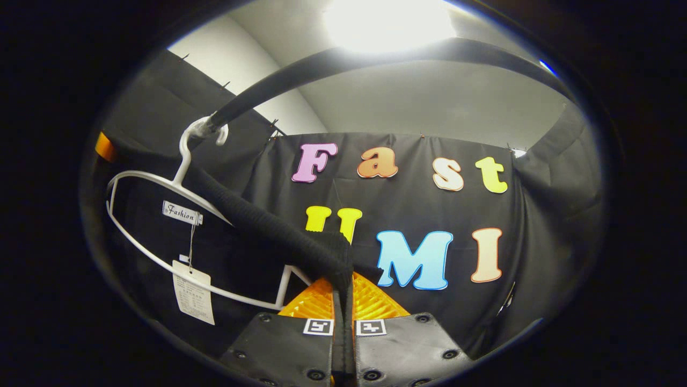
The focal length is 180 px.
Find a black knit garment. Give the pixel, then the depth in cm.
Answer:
[269, 228], 12.3 cm

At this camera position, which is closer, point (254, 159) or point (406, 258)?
point (406, 258)

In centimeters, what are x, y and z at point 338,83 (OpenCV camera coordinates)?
(-8.4, -164.9, 173.6)

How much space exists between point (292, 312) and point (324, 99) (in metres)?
2.63

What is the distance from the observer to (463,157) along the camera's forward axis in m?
0.74

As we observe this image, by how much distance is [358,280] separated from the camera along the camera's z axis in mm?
116

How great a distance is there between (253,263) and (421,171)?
0.83m

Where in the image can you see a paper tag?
(192,291)

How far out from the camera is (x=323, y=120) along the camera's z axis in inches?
101.76

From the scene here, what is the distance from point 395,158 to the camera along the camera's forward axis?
88.8 centimetres

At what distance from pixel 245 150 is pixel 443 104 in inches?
87.47

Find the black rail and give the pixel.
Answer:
(278, 80)

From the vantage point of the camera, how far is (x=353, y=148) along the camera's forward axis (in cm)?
102.1

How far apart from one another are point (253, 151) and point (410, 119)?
2.01 m

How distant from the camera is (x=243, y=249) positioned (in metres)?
0.15

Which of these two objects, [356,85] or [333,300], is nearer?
[333,300]

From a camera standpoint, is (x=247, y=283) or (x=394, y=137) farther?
(x=394, y=137)

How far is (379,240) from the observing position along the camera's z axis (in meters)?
0.73

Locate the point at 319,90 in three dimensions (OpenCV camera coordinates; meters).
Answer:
(-0.349, -1.670, 1.929)

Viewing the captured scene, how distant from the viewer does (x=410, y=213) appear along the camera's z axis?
0.73 metres

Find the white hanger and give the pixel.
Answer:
(152,256)
